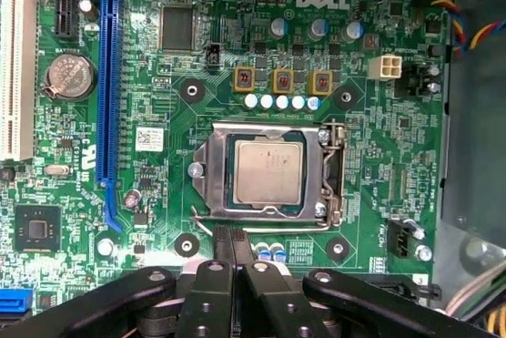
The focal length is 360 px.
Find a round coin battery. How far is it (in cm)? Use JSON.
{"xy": [72, 73], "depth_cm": 16.5}
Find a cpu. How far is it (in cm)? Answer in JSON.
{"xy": [268, 170], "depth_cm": 17.1}
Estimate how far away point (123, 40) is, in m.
0.17
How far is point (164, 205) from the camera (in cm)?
17.5
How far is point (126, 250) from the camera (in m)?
0.17
